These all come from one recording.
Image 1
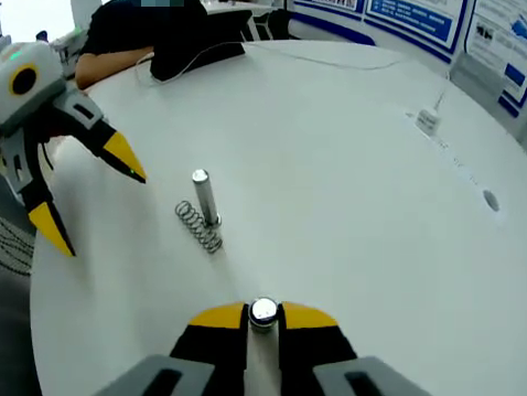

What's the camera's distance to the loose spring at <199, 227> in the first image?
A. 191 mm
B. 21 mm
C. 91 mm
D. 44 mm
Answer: A.
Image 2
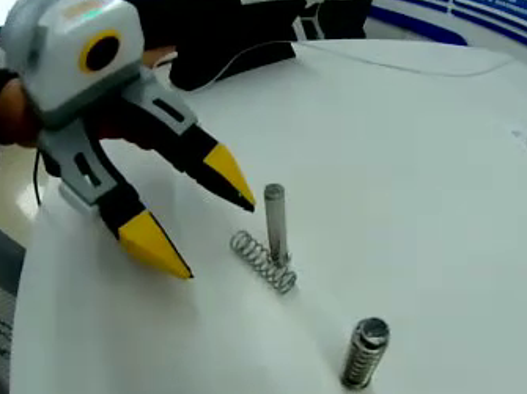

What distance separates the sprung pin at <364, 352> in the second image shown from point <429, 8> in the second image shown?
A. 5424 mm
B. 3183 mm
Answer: B.
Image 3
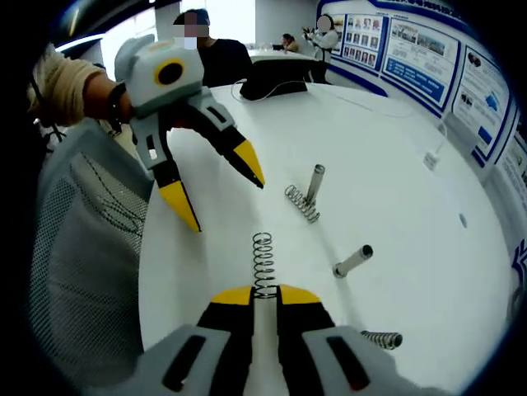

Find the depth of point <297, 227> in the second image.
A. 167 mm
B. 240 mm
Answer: B.
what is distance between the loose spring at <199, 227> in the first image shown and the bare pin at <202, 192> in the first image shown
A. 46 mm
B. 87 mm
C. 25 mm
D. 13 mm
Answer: A.
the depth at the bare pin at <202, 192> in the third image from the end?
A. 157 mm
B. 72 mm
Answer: A.
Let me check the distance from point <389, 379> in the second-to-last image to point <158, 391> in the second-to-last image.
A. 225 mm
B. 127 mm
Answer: B.
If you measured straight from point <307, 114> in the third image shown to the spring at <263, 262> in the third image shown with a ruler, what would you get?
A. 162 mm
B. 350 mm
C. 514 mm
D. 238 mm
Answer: B.
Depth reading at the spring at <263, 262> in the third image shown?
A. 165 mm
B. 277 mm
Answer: A.
